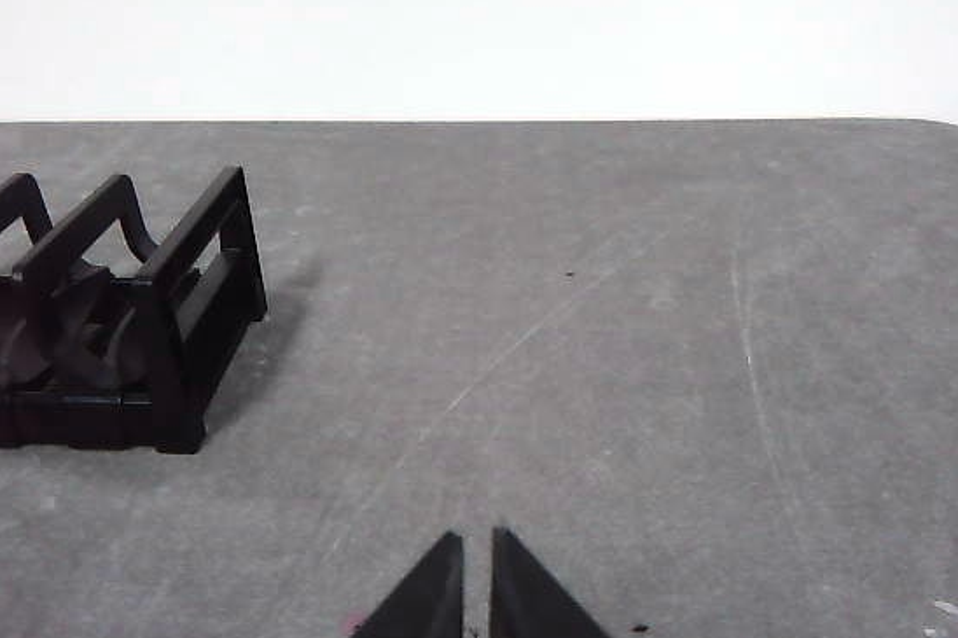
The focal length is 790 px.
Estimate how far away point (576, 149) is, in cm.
63.7
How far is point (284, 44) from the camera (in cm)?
66.1
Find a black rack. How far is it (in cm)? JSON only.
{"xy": [53, 352], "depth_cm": 30.8}
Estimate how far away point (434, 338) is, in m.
0.395
